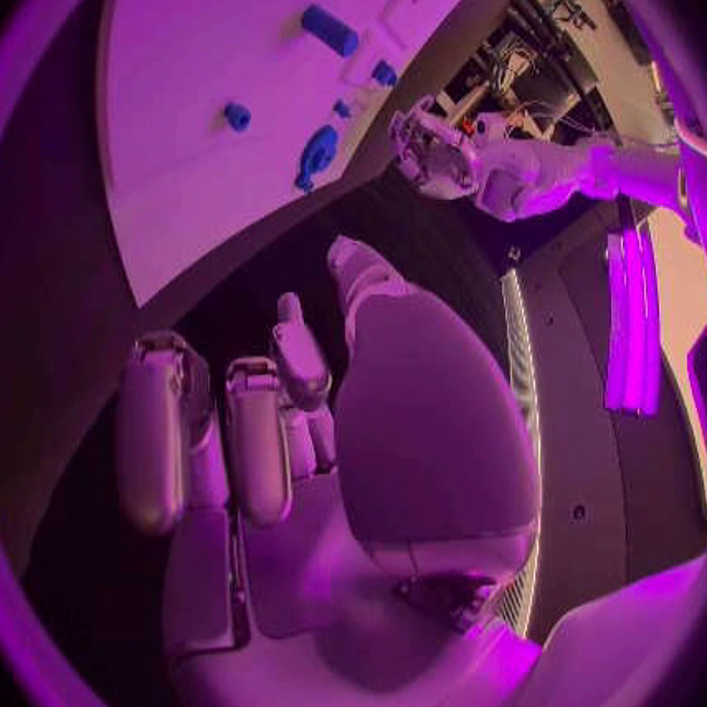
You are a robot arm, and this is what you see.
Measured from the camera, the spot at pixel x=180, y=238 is 14.6 centimetres away.
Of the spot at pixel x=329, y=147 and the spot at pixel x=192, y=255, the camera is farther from the spot at pixel x=329, y=147.
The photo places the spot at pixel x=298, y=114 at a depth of 16.1 centimetres.
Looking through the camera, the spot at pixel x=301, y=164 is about 23.5 centimetres away.
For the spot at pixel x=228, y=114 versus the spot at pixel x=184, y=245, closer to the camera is the spot at pixel x=228, y=114.
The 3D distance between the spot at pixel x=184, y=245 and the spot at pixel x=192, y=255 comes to 2.3 centimetres.
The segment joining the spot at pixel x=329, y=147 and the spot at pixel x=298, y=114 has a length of 8.1 centimetres.
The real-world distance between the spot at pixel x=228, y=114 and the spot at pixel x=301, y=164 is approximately 15.9 centimetres.
